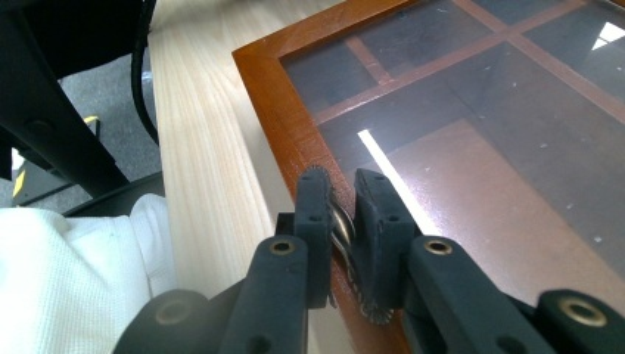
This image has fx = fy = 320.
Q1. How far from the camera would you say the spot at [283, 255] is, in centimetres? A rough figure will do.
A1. 7 cm

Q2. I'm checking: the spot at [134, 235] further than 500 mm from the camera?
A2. No

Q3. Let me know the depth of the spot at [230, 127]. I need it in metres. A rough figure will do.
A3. 0.24 m

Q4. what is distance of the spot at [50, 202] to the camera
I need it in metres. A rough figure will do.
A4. 1.16 m

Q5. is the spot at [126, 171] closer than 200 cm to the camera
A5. Yes

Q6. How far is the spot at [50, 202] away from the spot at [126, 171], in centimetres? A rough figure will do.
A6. 29 cm

